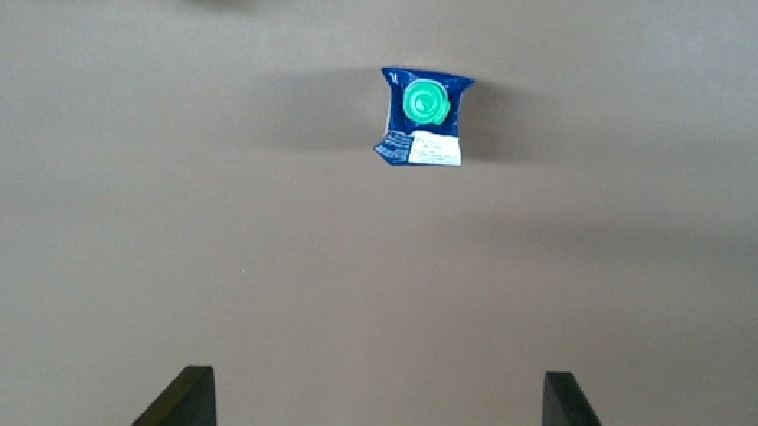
gripper opening for the green cap at 428,105 (metres) = 0.034
camera-to-green cap at 428,105 distance (metres) = 0.408
